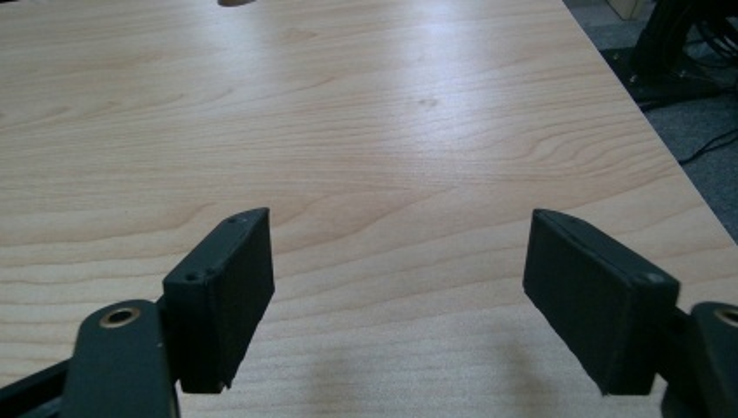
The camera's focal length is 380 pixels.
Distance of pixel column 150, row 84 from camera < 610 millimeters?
Yes.
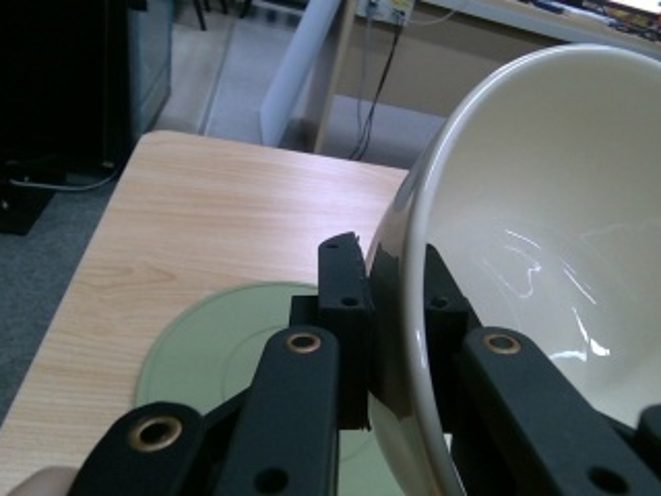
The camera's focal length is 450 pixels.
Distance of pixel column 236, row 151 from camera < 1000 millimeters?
Yes.
